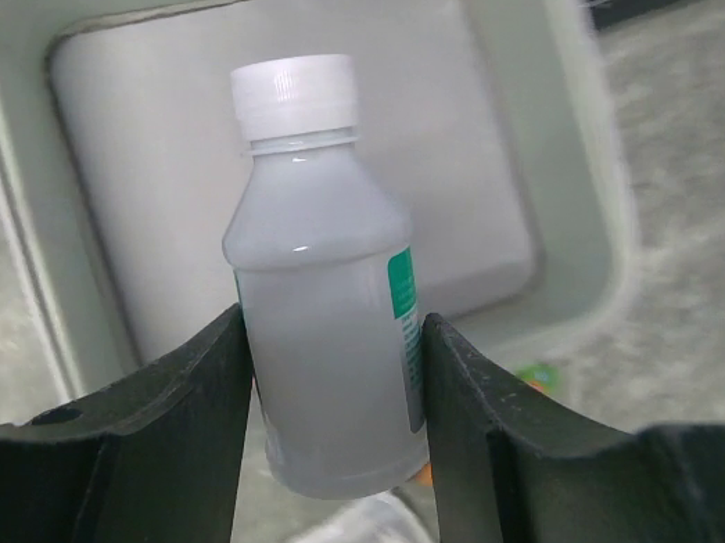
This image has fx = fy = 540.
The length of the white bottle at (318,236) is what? 10.0 cm
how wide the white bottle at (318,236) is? 4.0 cm
